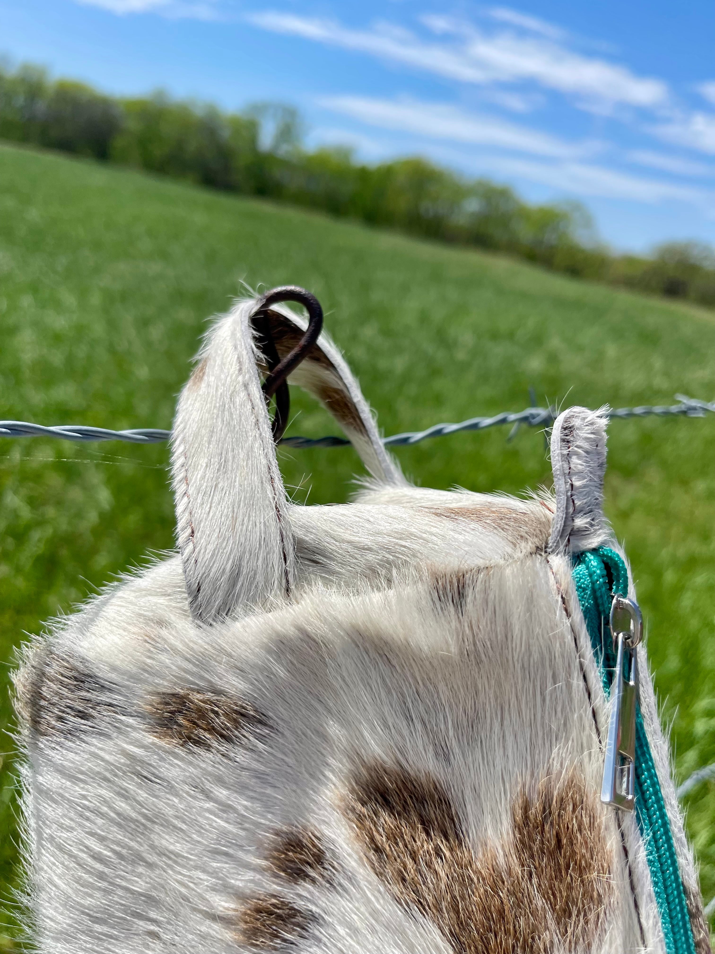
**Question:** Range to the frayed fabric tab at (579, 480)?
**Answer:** The frayed fabric tab at (579, 480) sits about 18.9 centimeters away.

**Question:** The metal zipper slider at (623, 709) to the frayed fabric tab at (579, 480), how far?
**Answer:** roughly 4.6 centimeters

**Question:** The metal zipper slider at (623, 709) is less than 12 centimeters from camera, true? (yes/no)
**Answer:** no

